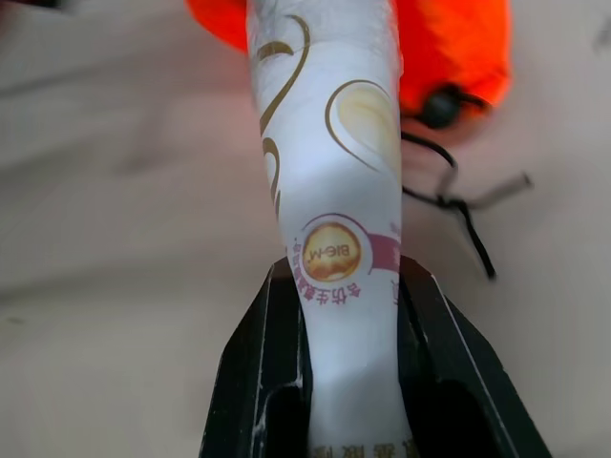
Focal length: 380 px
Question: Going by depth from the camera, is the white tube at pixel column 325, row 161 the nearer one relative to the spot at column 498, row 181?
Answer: Yep

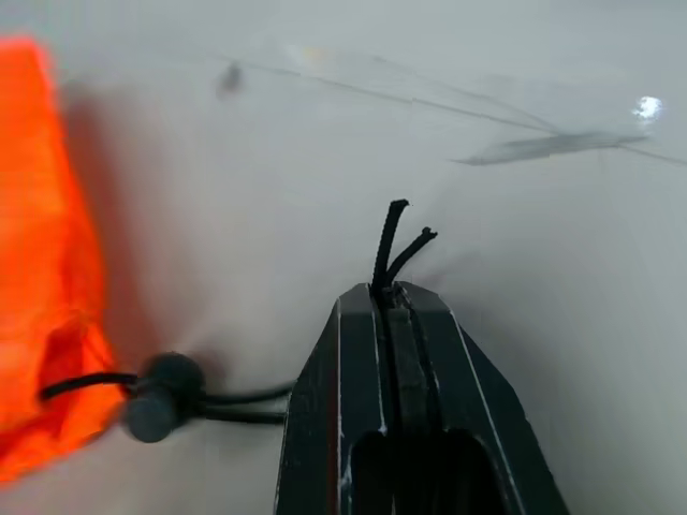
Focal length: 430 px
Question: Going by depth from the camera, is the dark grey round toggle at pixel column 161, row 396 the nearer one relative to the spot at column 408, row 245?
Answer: Yep

